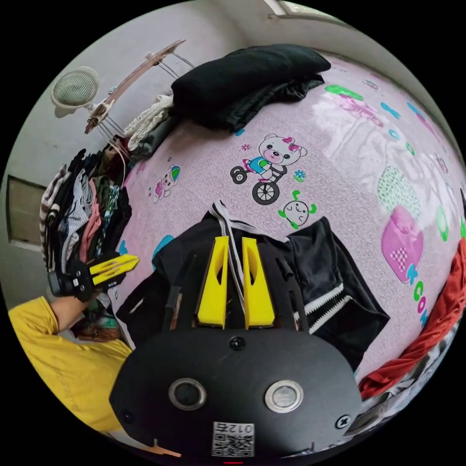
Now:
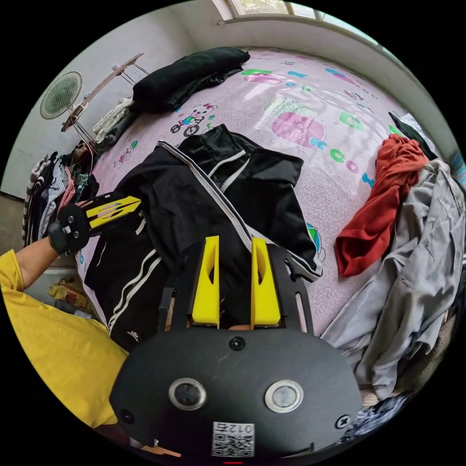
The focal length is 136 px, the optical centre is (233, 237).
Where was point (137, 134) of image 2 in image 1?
[179, 154]
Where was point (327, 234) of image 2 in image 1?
[365, 371]
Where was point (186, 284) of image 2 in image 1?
on the gripper
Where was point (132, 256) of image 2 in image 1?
hidden
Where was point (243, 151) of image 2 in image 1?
[341, 287]
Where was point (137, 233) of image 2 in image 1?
hidden
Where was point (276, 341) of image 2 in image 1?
on the gripper
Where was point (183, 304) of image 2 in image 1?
on the gripper
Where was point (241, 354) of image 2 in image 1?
on the gripper
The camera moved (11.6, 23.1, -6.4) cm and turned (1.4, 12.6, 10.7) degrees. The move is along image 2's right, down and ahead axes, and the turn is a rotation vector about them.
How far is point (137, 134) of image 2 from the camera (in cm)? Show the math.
Match in image 1: (179, 154)
Lens distortion: too large to triangulate
Depth: about 40.1 cm
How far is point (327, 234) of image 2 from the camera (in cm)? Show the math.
Match in image 1: (365, 371)
Lens distortion: too large to triangulate
Depth: about 21.5 cm
